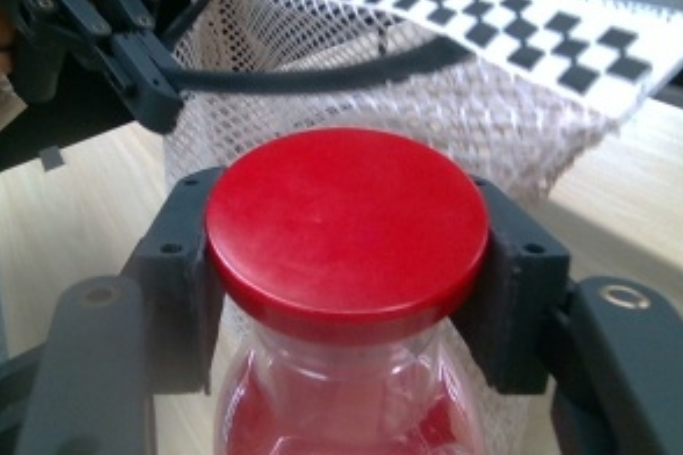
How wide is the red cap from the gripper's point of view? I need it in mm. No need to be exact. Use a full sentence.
Edge to edge, the red cap spans 42 millimetres.

